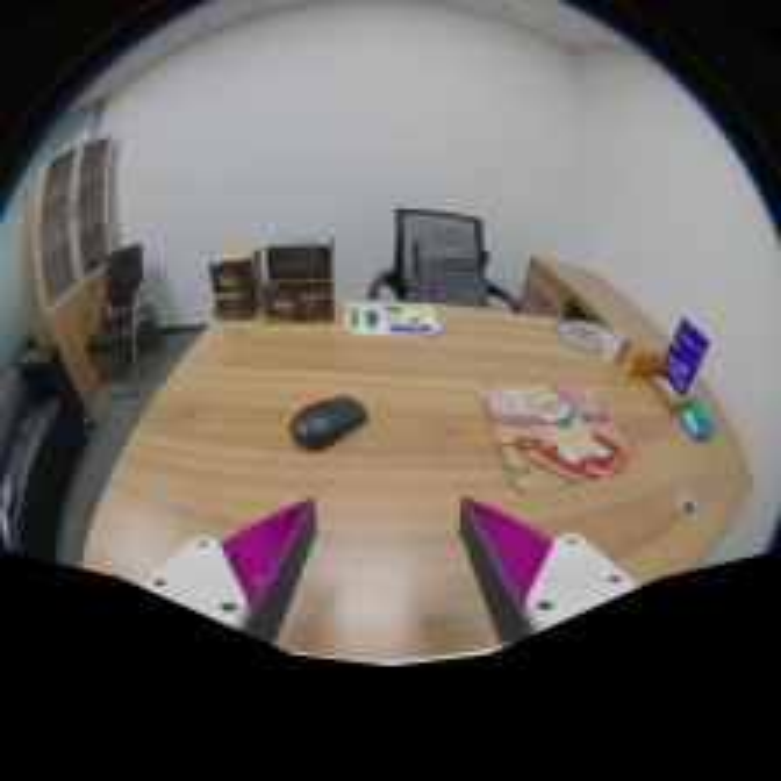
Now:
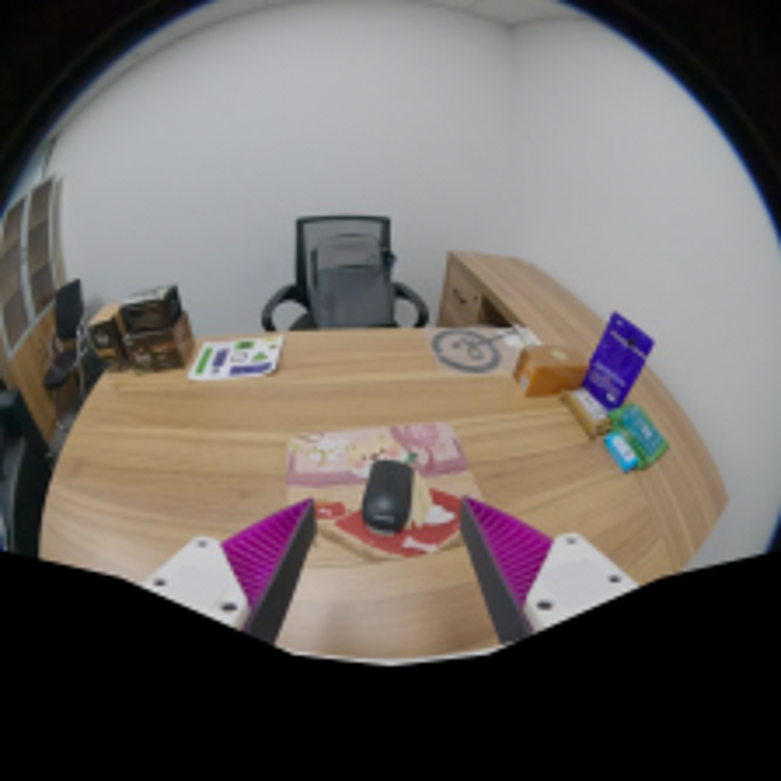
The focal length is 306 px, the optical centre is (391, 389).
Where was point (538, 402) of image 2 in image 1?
[635, 382]
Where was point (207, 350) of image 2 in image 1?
[354, 309]
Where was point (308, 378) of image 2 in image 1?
[470, 342]
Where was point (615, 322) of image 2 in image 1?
[683, 325]
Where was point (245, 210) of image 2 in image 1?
[333, 196]
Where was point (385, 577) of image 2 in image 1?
[582, 495]
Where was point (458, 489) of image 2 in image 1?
[608, 434]
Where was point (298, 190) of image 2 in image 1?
[387, 182]
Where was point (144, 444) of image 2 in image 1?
[307, 387]
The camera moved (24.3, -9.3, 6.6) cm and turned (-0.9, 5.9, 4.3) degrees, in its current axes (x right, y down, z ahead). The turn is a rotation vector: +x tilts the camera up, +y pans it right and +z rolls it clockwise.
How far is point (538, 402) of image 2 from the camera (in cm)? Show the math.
Match in image 1: (635, 382)
Lens distortion: too large to triangulate
Depth by eye ~ 55.5 cm
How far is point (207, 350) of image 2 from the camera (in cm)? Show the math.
Match in image 1: (354, 309)
Lens distortion: too large to triangulate
Depth by eye ~ 59.1 cm
